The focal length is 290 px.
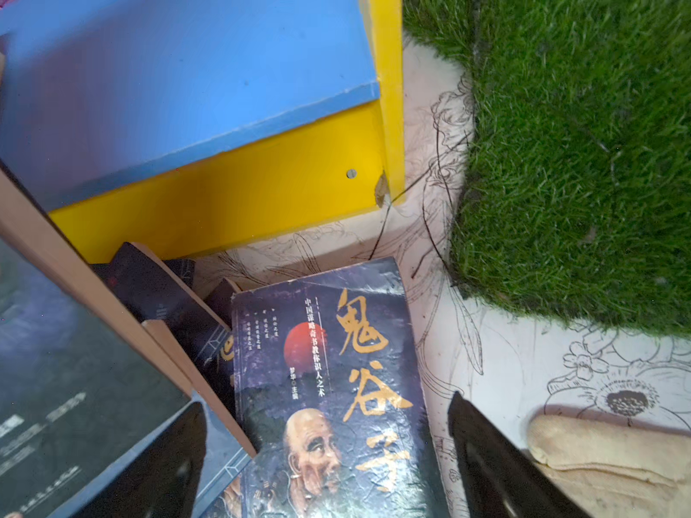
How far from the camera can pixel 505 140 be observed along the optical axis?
250mm

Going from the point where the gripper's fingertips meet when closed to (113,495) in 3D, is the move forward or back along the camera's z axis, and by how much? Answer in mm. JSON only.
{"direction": "back", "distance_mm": 37}

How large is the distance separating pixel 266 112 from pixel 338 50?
1.85 inches

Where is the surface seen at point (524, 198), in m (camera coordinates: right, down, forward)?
(0.141, -0.045, 0.239)

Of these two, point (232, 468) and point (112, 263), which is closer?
point (232, 468)

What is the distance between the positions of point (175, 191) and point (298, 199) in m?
0.152

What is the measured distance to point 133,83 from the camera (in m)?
0.175

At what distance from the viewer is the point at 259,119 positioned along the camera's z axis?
0.148 meters

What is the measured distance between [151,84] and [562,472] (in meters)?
0.353

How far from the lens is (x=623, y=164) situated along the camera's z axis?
8.20 inches

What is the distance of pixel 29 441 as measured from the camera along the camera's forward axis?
0.121 metres

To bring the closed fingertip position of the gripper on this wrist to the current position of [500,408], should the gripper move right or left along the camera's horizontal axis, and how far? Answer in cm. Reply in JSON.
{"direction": "right", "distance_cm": 11.8}

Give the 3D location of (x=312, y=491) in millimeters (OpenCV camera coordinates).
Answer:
(-24, 151, 205)

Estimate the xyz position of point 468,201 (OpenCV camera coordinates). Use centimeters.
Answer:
(10.2, -4.6, 25.1)

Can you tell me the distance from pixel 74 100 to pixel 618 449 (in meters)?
0.417

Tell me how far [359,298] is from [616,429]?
18.3 cm

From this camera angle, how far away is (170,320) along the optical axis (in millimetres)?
252

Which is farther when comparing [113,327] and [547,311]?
[547,311]

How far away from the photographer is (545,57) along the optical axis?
0.222 metres

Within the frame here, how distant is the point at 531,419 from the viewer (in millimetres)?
219

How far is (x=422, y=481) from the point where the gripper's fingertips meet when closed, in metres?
0.132

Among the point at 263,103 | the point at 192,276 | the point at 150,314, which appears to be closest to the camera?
the point at 263,103

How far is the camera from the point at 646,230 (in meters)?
0.207

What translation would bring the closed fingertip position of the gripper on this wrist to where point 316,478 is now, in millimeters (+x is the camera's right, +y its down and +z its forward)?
(-16, 94, 110)

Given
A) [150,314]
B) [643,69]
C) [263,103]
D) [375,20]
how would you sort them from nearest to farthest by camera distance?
[375,20] → [263,103] → [643,69] → [150,314]

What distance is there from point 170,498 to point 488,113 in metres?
0.305
